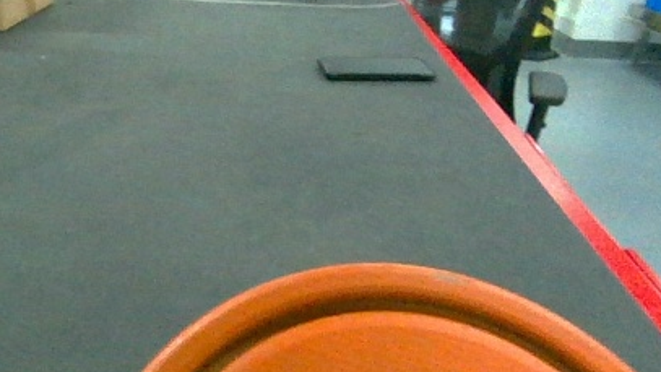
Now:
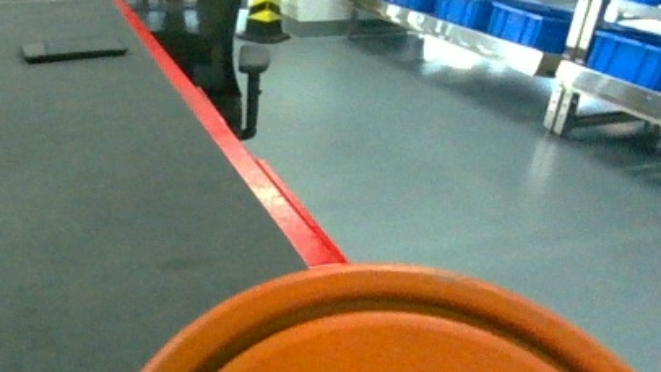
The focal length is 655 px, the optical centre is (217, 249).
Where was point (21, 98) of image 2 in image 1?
[325, 121]
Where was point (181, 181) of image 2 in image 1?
[528, 261]
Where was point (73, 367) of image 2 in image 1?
out of view
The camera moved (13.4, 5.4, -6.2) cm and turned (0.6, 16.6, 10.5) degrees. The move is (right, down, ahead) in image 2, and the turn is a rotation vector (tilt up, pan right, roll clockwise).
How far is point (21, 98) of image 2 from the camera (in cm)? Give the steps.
In image 1: (325, 121)
Lens distortion: small
With the camera's turn undone = (325, 121) rotated by (-0.6, -16.6, -10.5) degrees = (110, 128)
Disparity in x = 110 − 21 = 89 px
Pixels from centre = 110 − 217 = -107 px
Depth = (focal length × move right − pixels from centre × move ahead) ÷ disparity = (655 × 13.4 − (-107) × (-6.2)) ÷ 89 = (8777 − 663.4) ÷ 89 = 8113.6 ÷ 89 = 91.2 cm
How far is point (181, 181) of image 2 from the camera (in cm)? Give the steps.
In image 1: (528, 261)
Lens distortion: small
With the camera's turn undone = (528, 261) rotated by (-0.6, -16.6, -10.5) degrees = (317, 231)
Disparity in x = 317 − 181 = 136 px
Pixels from centre = 317 − 217 = 100 px
Depth = (focal length × move right − pixels from centre × move ahead) ÷ disparity = (655 × 13.4 − 100 × (-6.2)) ÷ 136 = (8777 − (-620)) ÷ 136 = 9397 ÷ 136 = 69.1 cm
